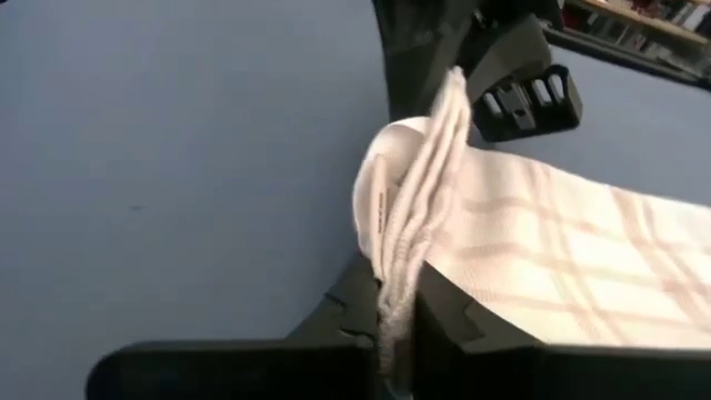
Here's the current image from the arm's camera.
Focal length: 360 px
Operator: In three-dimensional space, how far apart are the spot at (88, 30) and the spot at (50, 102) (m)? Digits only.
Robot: 0.067
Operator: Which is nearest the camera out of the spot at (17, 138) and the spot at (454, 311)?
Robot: spot at (454, 311)
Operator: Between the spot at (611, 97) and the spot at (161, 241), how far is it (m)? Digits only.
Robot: 0.420
